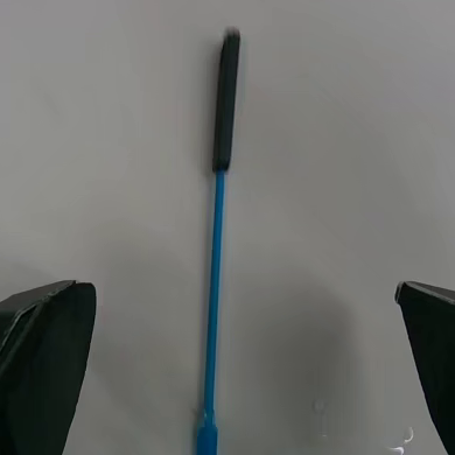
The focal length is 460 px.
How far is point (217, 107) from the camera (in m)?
0.118
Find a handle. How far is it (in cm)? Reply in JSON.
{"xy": [225, 103], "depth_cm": 11.7}
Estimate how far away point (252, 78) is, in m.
0.121
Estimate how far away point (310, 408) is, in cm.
11.1
